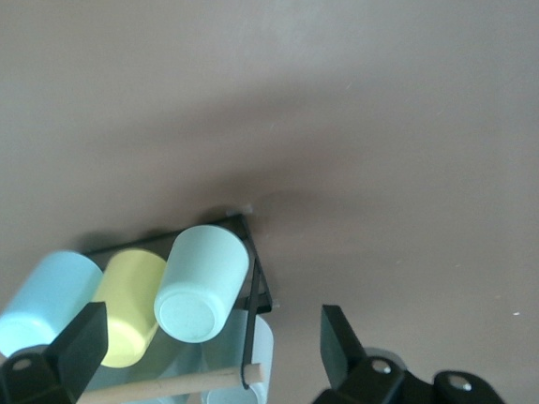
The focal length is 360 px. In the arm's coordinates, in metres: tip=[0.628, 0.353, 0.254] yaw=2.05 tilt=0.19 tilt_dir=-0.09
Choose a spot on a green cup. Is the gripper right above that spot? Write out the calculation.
Green cup: pixel (202, 283)
Where the gripper would land: (252, 171)
Offset right in the image ≈ -0.030 m
Offset up in the image ≈ -0.050 m
Image right, in the arm's axes = (cos(yaw), sin(yaw)) = (cos(2.05), sin(2.05)) = (-0.461, 0.887)
Image up, in the arm's axes = (-sin(yaw), cos(yaw)) = (-0.887, -0.461)
Move = offset right * image right + offset up * image up = -0.030 * (-0.461, 0.887) + (-0.050) * (-0.887, -0.461) = (0.058, -0.004) m
Goal = tip + move = (0.628, 0.353) + (0.058, -0.004) = (0.686, 0.349) m
Distance to move = sqrt(0.058^2 + (-0.004)^2) = 0.058 m
Lined up (within 0.02 m)? 0.058 >= 0.02, so no
